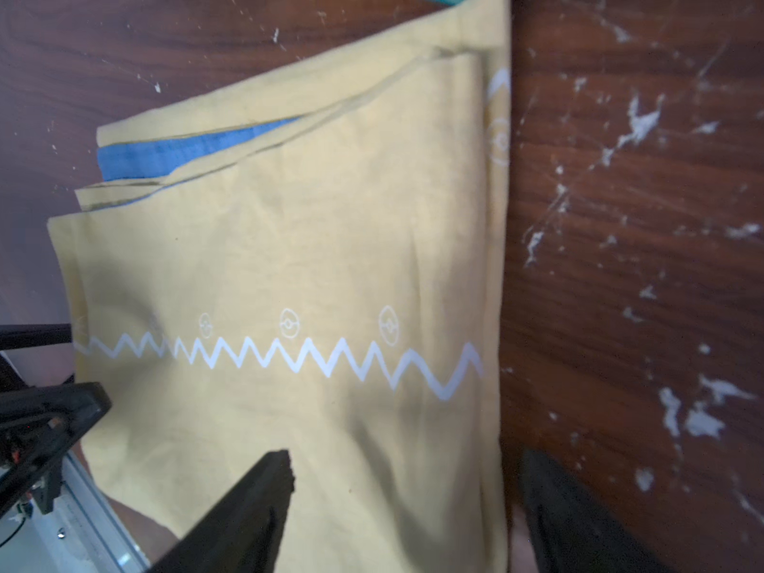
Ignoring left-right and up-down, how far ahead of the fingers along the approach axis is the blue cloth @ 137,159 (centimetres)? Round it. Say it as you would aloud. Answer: Thirteen centimetres.
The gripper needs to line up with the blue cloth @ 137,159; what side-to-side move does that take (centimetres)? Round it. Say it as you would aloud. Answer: Left fourteen centimetres.
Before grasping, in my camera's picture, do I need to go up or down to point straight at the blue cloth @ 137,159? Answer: Up.
